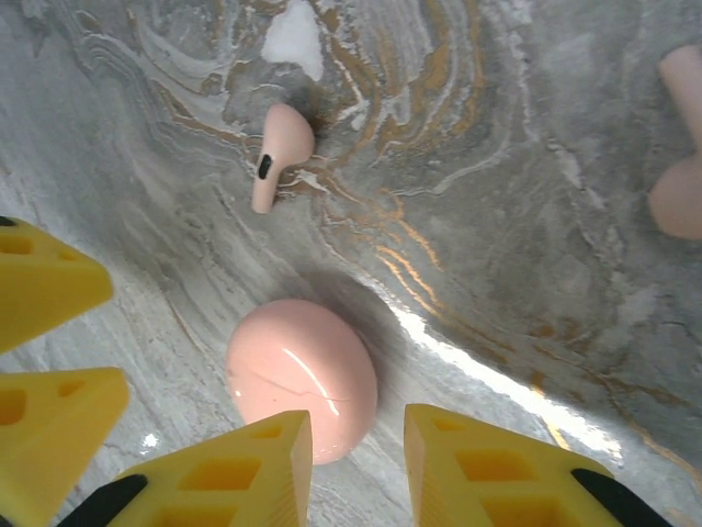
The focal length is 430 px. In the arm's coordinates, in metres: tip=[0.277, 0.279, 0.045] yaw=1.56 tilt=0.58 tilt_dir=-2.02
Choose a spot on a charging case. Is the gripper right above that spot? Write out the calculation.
Charging case: at (302, 373)
Where the gripper would land: (413, 370)
Gap right in the image ≈ -0.022 m
Gap up in the image ≈ 0.004 m
Image right, in the arm's axes = (cos(yaw), sin(yaw)) = (cos(1.56), sin(1.56)) = (0.011, 1.000)
Image up, in the arm's axes = (-sin(yaw), cos(yaw)) = (-1.000, 0.011)
Move = gap right * image right + gap up * image up = -0.022 * (0.011, 1.000) + 0.004 * (-1.000, 0.011) = (-0.004, -0.022) m
New position = tip + move = (0.277, 0.279) + (-0.004, -0.022) = (0.273, 0.257) m
Length of the move = sqrt((-0.004)^2 + (-0.022)^2) = 0.022 m
Lined up (within 0.02 m)? 0.022 >= 0.02, so no
